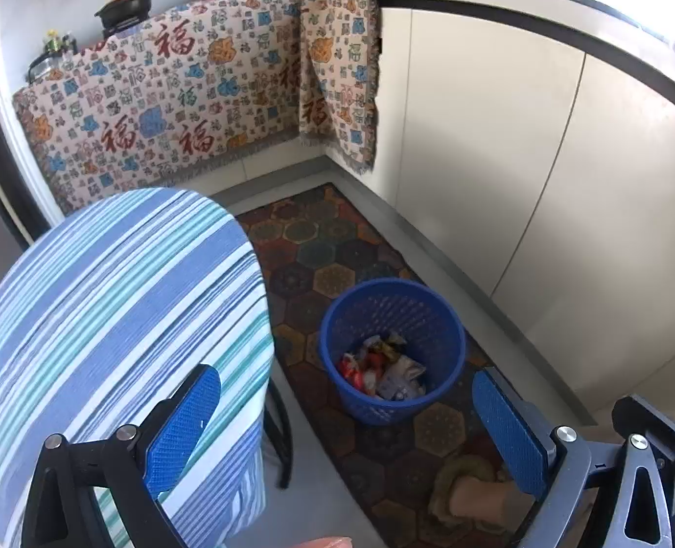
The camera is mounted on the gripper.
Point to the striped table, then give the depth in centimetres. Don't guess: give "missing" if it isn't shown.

(118,311), 29cm

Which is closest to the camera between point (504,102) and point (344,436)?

Point (504,102).

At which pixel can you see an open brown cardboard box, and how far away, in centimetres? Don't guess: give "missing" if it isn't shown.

missing

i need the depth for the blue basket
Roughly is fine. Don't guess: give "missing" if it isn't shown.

About 66cm.

